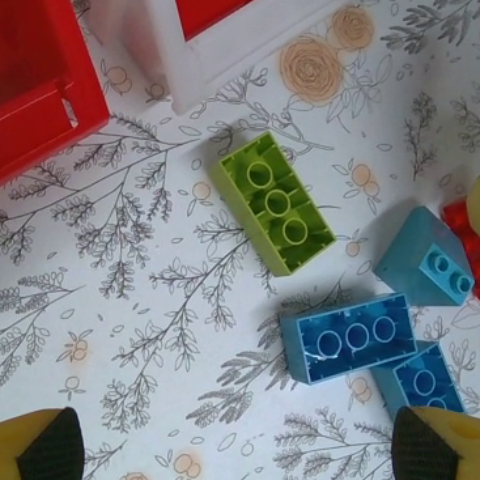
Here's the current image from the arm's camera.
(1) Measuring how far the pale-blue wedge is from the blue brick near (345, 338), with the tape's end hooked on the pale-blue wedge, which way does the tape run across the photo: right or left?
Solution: left
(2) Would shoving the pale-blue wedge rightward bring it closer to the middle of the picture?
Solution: no
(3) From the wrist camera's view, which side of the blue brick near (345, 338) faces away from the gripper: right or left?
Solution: right
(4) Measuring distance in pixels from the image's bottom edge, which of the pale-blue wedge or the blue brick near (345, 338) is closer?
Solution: the blue brick
